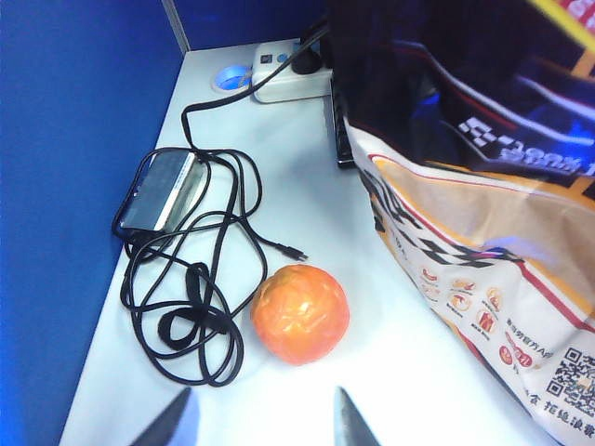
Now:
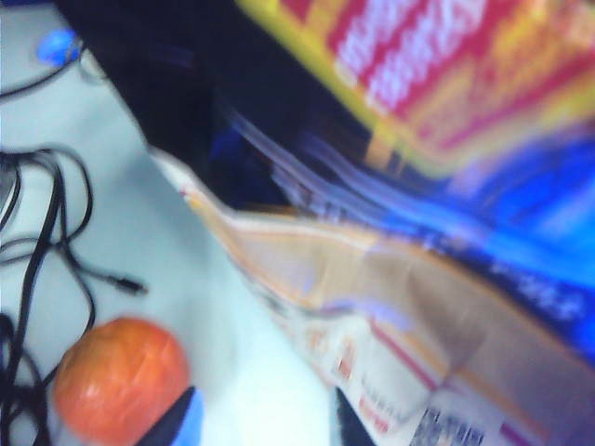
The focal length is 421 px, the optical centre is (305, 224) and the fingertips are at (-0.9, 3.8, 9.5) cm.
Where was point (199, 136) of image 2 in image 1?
[398, 109]
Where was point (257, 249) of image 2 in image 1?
[432, 195]
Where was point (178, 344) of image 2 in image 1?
[342, 288]
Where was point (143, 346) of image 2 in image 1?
[322, 281]
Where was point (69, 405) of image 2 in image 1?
[269, 316]
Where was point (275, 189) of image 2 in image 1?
[458, 144]
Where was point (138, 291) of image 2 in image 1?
[300, 256]
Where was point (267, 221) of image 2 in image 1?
[444, 172]
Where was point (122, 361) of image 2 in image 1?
[309, 289]
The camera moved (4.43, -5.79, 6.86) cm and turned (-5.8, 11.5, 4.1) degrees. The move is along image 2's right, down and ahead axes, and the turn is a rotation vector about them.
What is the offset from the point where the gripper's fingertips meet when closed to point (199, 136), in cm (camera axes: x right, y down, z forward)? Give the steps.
In image 1: (398, 109)
Lens distortion: small
Without the rotation = (398, 109) rotated by (5.8, -11.5, -4.1) degrees = (304, 61)
Disparity in x = 304 − 199 = 105 px
Pixels from centre = 304 − 305 = -1 px
Depth = (focal length × move right − pixels from centre × move ahead) / disparity = (421 × 4.43 − (-1) × 6.86) / 105 = (1865.03 − (-6.86)) / 105 = 1871.89 / 105 = 17.8 cm
Right of the camera = (x − centre x) × depth / focal length = (199 − 305) × 17.8 / 421 = -4.5 cm
Down from the camera = (y − centre y) × depth / focal length = (136 − 224) × 17.8 / 421 = -3.7 cm
Offset = (right, down, depth) − fingertips = (-4.5, -3.7, 17.8) − (-0.9, 3.8, 9.5) = (-3.6, -7.5, 8.3) cm
Would closing now pinch that exact spot? no
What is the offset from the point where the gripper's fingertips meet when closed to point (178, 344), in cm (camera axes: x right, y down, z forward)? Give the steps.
In image 1: (342, 288)
Lens distortion: small
Without the rotation = (342, 288) rotated by (5.8, -11.5, -4.1) degrees = (260, 245)
Disparity in y = 245 − 344 = -99 px
Pixels from centre = 245 − 224 = 21 px
Depth = (focal length × move down − pixels from centre × move ahead) / disparity = (421 × (-5.79) − 21 × 6.86) / (-99) = (-2437.59 − 144.06) / (-99) = -2581.65 / (-99) = 26.1 cm
Right of the camera = (x − centre x) × depth / focal length = (178 − 305) × 26.1 / 421 = -7.9 cm
Down from the camera = (y − centre y) × depth / focal length = (344 − 224) × 26.1 / 421 = 7.4 cm
Offset = (right, down, depth) − fingertips = (-7.9, 7.4, 26.1) − (-0.9, 3.8, 9.5) = (-7.0, 3.6, 16.6) cm
Would closing now pinch that exact spot? no
